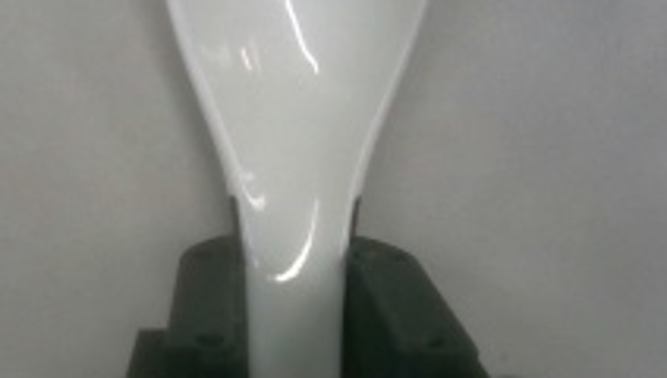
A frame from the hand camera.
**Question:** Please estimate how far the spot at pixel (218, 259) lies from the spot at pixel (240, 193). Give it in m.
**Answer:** 0.009

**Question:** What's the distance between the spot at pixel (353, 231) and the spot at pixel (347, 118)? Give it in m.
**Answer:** 0.015

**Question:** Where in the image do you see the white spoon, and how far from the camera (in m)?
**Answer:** (297, 42), 0.089 m

